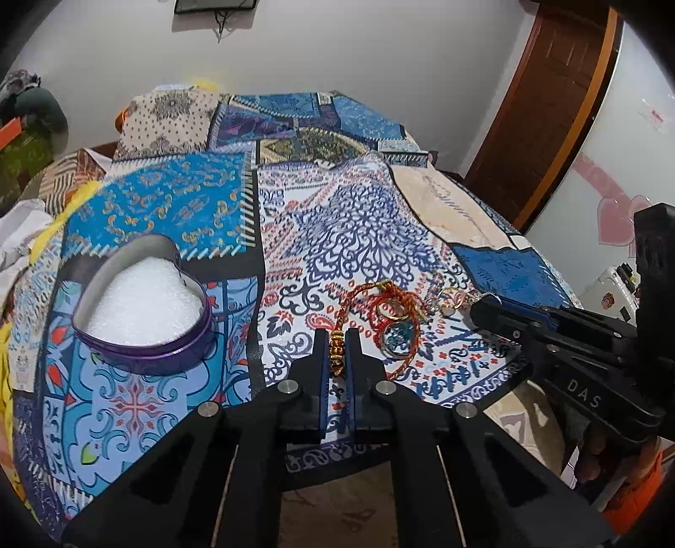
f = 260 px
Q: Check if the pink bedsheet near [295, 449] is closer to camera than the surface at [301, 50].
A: Not in frame.
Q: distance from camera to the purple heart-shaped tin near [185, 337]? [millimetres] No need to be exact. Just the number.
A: 121
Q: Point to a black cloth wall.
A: Not in view.
